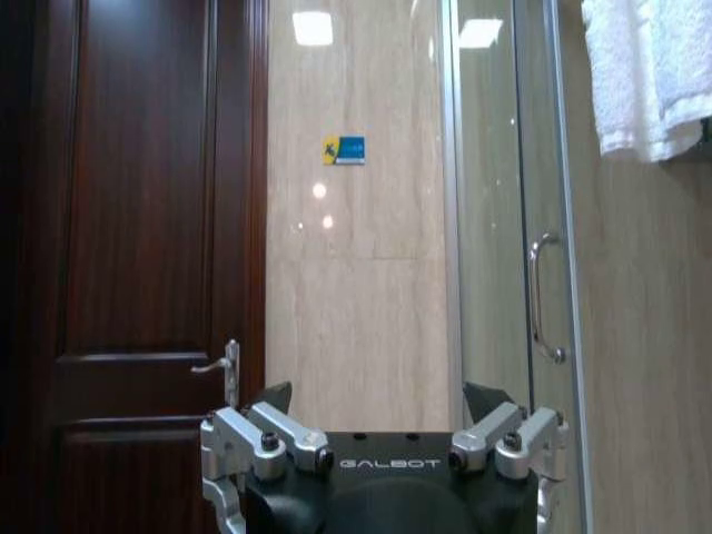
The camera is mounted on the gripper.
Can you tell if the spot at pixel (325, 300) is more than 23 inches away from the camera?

Yes.

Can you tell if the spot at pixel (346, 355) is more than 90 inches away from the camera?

No.

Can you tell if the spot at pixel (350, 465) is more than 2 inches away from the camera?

Yes.

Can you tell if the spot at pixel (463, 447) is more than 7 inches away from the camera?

No.

